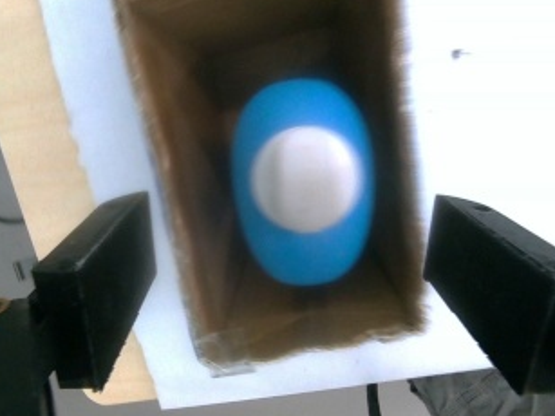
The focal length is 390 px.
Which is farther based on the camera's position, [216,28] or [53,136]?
[53,136]

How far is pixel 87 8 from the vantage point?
29.7 cm

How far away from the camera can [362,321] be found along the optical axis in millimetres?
163

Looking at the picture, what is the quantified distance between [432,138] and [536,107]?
75mm

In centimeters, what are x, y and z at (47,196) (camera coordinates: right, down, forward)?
(-21.1, -1.1, 34.5)

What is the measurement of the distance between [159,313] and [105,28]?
24.4 cm

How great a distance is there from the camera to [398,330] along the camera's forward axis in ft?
0.51

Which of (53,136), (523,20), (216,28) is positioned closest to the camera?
(216,28)

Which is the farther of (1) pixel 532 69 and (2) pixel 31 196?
(2) pixel 31 196

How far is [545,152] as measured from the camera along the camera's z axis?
0.30 meters

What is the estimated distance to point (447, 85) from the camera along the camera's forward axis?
298 mm

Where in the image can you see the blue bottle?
[302, 181]

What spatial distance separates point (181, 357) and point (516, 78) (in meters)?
0.35

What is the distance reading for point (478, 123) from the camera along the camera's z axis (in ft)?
0.99

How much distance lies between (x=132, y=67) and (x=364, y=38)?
0.10m

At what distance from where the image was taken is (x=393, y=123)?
0.15 m

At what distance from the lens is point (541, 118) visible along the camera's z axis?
0.985 feet

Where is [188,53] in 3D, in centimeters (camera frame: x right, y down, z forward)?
(-5.2, -9.1, 22.6)
